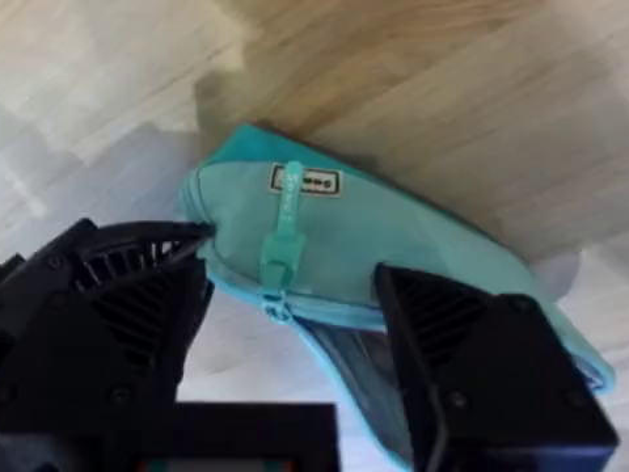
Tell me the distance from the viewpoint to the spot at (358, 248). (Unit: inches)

8.4 inches

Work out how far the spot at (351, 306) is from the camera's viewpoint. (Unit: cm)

20.2 centimeters

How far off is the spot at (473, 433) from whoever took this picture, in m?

0.106 meters

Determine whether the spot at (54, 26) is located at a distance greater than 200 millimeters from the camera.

yes

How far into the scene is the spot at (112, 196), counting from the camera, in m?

0.297 meters

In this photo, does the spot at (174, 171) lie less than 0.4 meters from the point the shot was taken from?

yes

